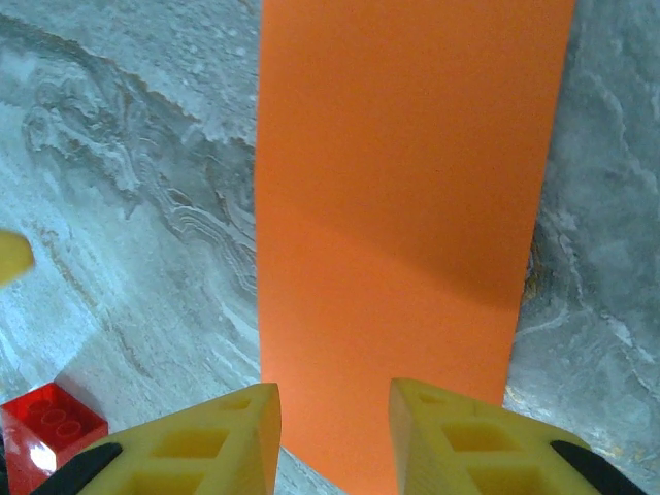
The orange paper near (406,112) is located nine centimetres from the end effector's fingertips.
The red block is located twenty-five centimetres from the end effector's fingertips.
